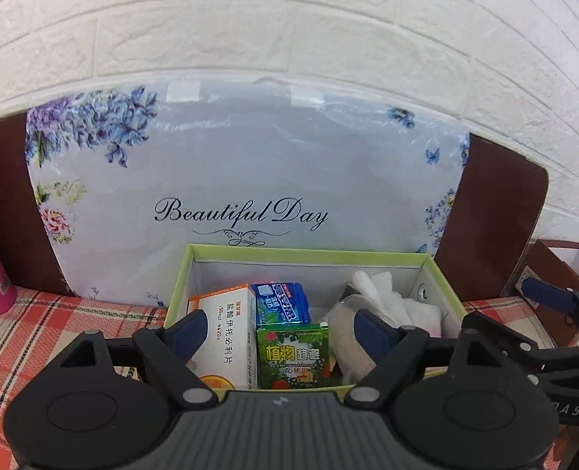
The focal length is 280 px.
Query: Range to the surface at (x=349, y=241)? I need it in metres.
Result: 0.304
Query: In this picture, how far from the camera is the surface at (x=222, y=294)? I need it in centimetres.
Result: 25.7
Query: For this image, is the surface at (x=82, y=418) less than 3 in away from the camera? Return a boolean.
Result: True
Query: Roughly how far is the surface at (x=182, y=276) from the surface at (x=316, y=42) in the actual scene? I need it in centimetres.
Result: 25.1
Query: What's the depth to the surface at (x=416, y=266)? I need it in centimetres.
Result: 32.2
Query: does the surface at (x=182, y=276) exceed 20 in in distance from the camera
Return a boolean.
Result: False
